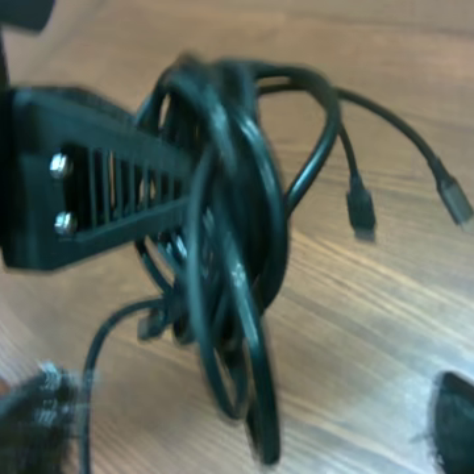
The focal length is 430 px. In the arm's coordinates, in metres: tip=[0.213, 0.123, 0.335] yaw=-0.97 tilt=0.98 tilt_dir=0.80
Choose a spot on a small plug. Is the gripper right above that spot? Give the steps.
Small plug: pixel (452, 192)
Where the gripper would land: (261, 393)
Gap right in the image ≈ 0.124 m
Gap up in the image ≈ 0.264 m
Image right, in the arm's axes = (cos(yaw), sin(yaw)) = (cos(-0.97), sin(-0.97)) = (0.565, -0.825)
Image up, in the arm's axes = (-sin(yaw), cos(yaw)) = (0.825, 0.565)
Move = gap right × image right + gap up × image up = 0.124 × (0.565, -0.825) + 0.264 × (0.825, 0.565) = (0.288, 0.047) m
Goal = tip + move = (0.213, 0.123) + (0.288, 0.047) = (0.501, 0.170) m
Length of the move = √(0.288² + 0.047²) = 0.292 m
Lined up (within 0.02 m)? 0.292 ≥ 0.02, so no
